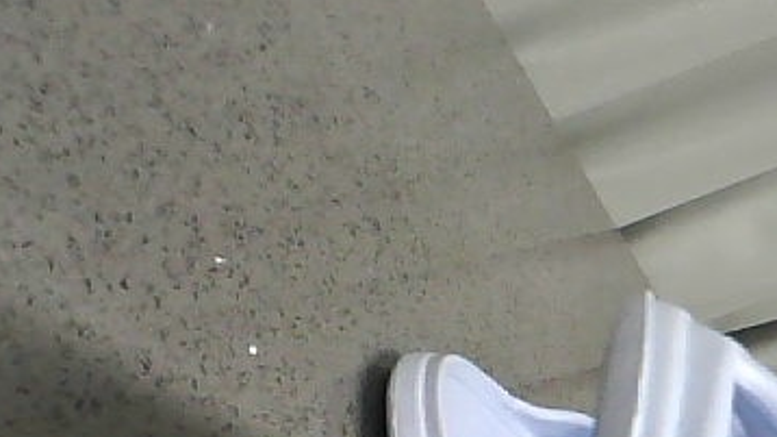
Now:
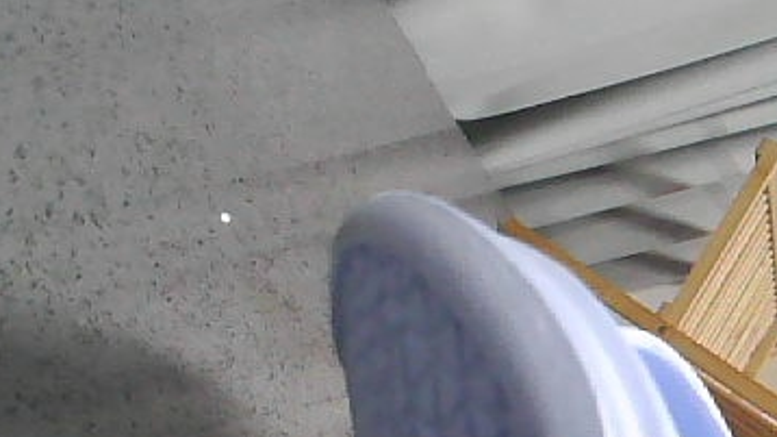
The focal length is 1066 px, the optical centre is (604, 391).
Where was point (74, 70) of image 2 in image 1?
[390, 330]
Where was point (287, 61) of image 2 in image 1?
[547, 304]
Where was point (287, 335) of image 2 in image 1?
out of view
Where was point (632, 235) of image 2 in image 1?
out of view
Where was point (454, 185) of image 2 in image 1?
hidden
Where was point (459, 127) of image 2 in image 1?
hidden
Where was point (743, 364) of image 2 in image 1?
out of view
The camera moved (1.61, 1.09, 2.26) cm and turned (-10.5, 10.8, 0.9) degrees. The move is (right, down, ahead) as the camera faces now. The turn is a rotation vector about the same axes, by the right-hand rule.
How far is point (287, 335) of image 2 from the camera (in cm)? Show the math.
Match in image 1: out of view, so can't triangulate
Estimated depth ≈ 47.9 cm
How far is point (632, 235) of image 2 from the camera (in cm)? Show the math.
Match in image 1: out of view, so can't triangulate
Estimated depth ≈ 124.6 cm
